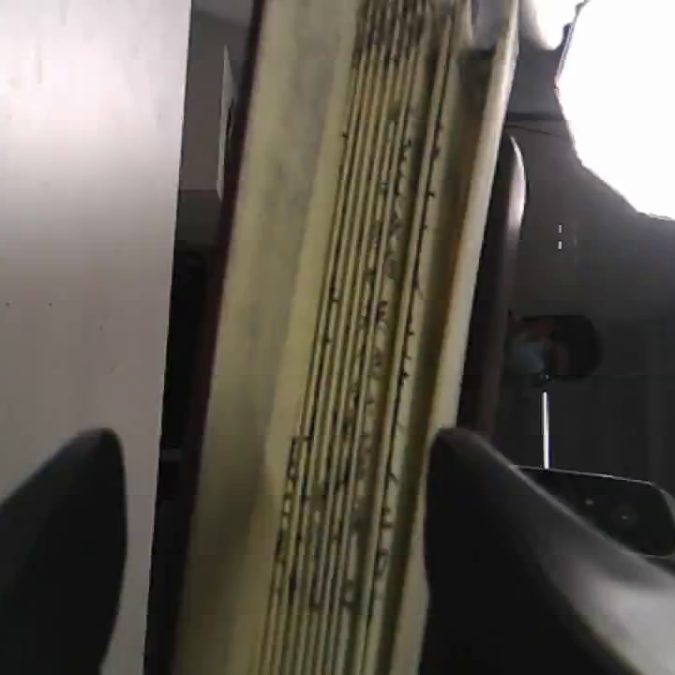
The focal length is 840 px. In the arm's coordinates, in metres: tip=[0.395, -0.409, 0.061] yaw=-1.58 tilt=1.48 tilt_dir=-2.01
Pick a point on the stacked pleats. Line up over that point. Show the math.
Stacked pleats: at (352, 328)
Going straight down, the gripper lands: left of the picture
Gap right in the picture ~ 0.044 m
Gap up in the picture ~ -0.012 m
Picture right, in the arm's axes = (cos(yaw), sin(yaw)) = (cos(-1.58), sin(-1.58)) = (-0.009, -1.000)
Picture up, in the arm's axes = (-sin(yaw), cos(yaw)) = (1.000, -0.009)
Move = gap right * picture right + gap up * picture up = 0.044 * (-0.009, -1.000) + (-0.012) * (1.000, -0.009) = (-0.012, -0.044) m
Target = tip + move = (0.395, -0.409) + (-0.012, -0.044) = (0.383, -0.453) m
Length of the move = sqrt((-0.012)**2 + (-0.044)**2) = 0.046 m
Lined up already (within 0.02 m)? 0.046 >= 0.02, so no
